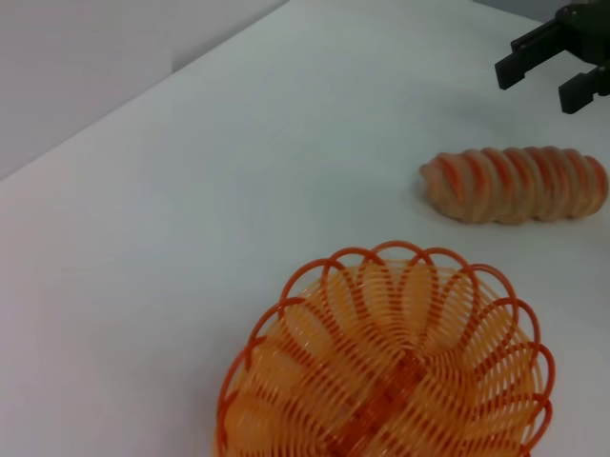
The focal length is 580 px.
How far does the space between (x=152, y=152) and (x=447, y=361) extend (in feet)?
0.849

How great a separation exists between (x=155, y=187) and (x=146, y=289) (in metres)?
0.095

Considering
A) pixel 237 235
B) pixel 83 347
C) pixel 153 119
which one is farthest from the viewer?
pixel 153 119

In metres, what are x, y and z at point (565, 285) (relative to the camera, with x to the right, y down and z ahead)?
(0.175, 0.035, 0.383)

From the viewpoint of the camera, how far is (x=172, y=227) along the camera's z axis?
0.379m

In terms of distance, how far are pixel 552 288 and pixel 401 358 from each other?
132mm

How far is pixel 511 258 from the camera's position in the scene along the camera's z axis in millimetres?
396

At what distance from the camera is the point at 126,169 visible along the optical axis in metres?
0.417

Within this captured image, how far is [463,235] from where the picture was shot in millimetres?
408

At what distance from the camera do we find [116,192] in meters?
0.398

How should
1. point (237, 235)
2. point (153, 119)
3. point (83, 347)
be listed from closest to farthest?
1. point (83, 347)
2. point (237, 235)
3. point (153, 119)

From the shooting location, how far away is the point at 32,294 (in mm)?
328

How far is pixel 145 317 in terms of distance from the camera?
0.325 meters

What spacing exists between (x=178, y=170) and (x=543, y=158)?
0.261 m

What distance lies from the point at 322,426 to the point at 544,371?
0.137 metres

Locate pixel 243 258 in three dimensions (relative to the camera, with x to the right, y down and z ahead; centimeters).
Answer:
(-3.5, 1.7, 36.7)

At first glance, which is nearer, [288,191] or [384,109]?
[288,191]

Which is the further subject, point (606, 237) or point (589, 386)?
point (606, 237)

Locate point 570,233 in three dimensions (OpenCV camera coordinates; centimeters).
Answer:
(19.6, 0.2, 42.2)

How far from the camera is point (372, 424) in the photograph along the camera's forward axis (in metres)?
0.284

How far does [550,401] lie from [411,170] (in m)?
0.212

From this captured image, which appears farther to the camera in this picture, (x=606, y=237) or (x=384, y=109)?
(x=384, y=109)

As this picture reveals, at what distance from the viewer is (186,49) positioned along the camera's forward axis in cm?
52.1
